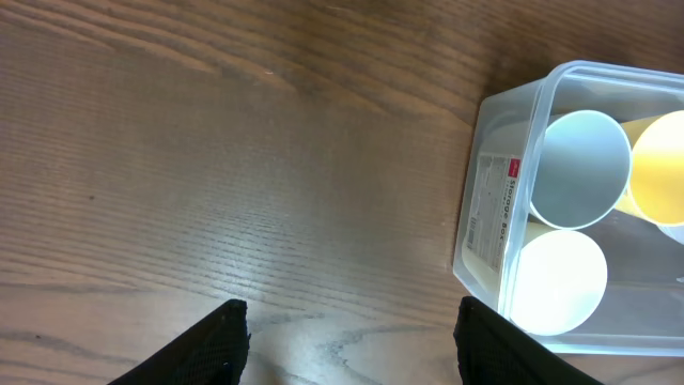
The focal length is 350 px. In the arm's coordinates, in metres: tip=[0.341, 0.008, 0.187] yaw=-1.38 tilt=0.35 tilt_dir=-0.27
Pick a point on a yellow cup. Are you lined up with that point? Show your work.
Yellow cup: pixel (652, 201)
Where the gripper would land: (305, 200)
Offset right in the picture ≈ 0.234 m
Offset up in the picture ≈ 0.011 m
Picture right, in the arm's axes = (cos(yaw), sin(yaw)) = (cos(-1.38), sin(-1.38)) = (0.190, -0.982)
Picture up, in the arm's axes = (-sin(yaw), cos(yaw)) = (0.982, 0.190)
Move = offset right · picture right + offset up · picture up = 0.234 · (0.190, -0.982) + 0.011 · (0.982, 0.190) = (0.055, -0.228) m
New position = tip + move = (0.341, 0.008) + (0.055, -0.228) = (0.396, -0.220) m
Length of the move = √(0.055² + (-0.228)²) = 0.235 m
Lined up (within 0.02 m)? 0.235 ≥ 0.02, so no
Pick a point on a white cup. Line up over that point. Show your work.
White cup: pixel (585, 160)
Where the gripper would land: (305, 200)
Offset right in the picture ≈ 0.195 m
Offset up in the picture ≈ 0.038 m
Picture right, in the arm's axes = (cos(yaw), sin(yaw)) = (cos(-1.38), sin(-1.38)) = (0.190, -0.982)
Picture up, in the arm's axes = (-sin(yaw), cos(yaw)) = (0.982, 0.190)
Move = offset right · picture right + offset up · picture up = 0.195 · (0.190, -0.982) + 0.038 · (0.982, 0.190) = (0.074, -0.184) m
New position = tip + move = (0.341, 0.008) + (0.074, -0.184) = (0.415, -0.176) m
Length of the move = √(0.074² + (-0.184)²) = 0.198 m
Lined up to begin with (within 0.02 m)? 0.198 ≥ 0.02, so no
